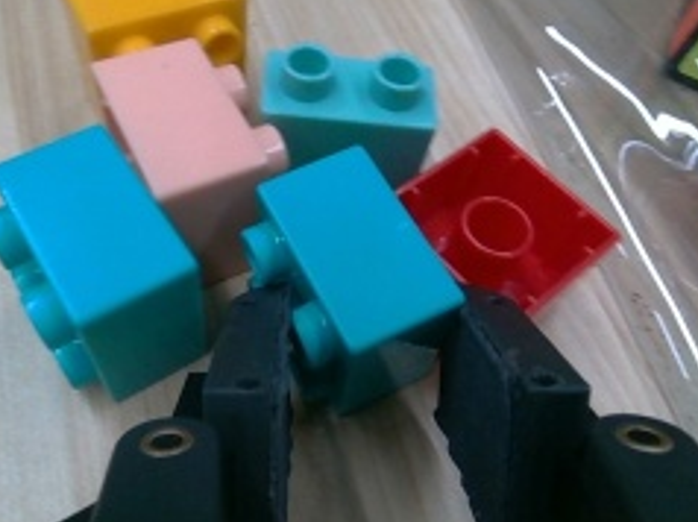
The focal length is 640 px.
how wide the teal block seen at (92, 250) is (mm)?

23 millimetres

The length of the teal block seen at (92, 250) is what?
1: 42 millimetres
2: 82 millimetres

1

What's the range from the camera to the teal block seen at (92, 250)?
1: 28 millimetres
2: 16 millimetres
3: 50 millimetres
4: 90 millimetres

4

